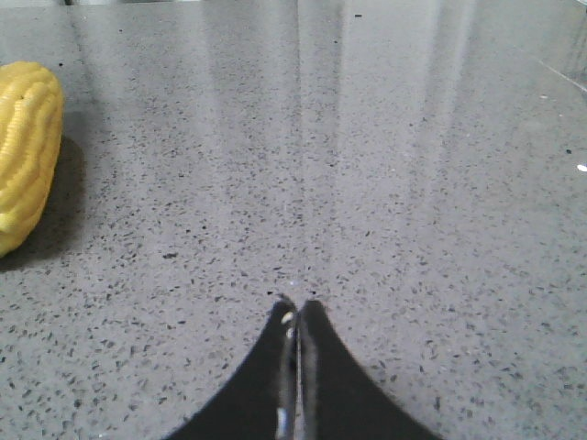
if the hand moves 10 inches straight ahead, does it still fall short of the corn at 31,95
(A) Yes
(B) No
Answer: B
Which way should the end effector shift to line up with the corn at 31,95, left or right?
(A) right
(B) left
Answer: B
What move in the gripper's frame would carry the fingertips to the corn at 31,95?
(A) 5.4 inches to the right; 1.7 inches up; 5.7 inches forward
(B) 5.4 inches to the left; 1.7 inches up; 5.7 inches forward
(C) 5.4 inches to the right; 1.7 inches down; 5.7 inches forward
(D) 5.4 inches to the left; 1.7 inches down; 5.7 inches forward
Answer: B
